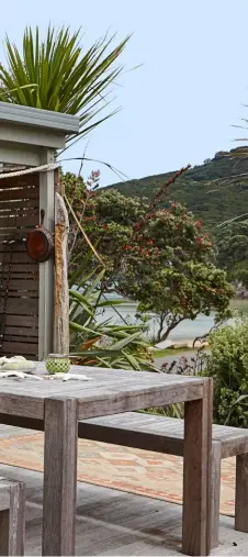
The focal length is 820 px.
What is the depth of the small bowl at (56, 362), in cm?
343.6
